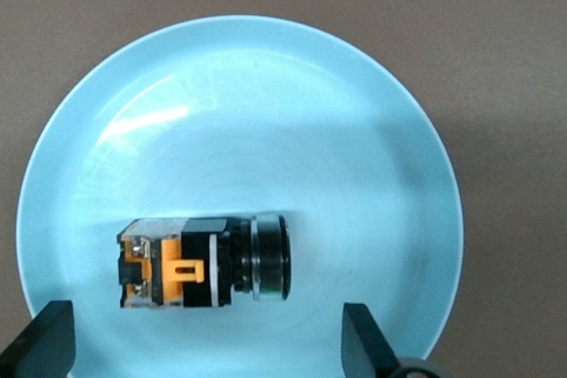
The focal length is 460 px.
Per the wrist feed, pointing the jaws at the plate at column 245, row 128 needs a move up.
The switch at column 198, row 266 sits one inch from the gripper's fingertips.
